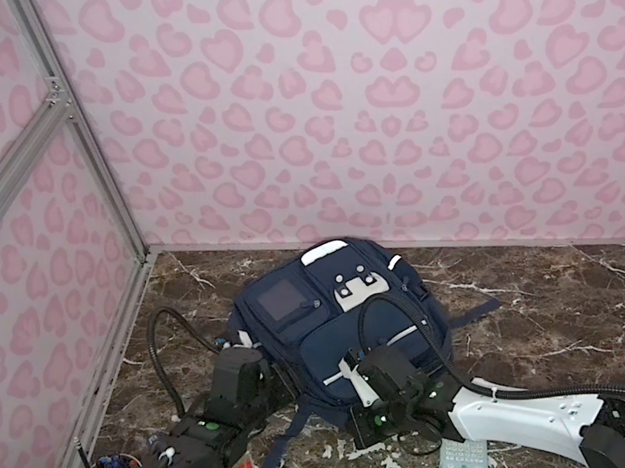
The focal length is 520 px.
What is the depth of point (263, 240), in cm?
126.5
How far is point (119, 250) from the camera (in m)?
1.21
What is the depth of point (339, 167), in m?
1.11
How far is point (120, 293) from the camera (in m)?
1.20
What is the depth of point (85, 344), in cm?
106.2
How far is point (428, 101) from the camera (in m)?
1.00
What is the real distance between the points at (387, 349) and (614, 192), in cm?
76.5
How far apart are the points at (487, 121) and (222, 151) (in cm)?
53.8
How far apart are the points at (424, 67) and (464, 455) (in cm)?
69.5
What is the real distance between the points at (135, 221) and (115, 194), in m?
0.10
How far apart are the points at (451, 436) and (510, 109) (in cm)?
66.4
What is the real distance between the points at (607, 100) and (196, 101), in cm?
77.9
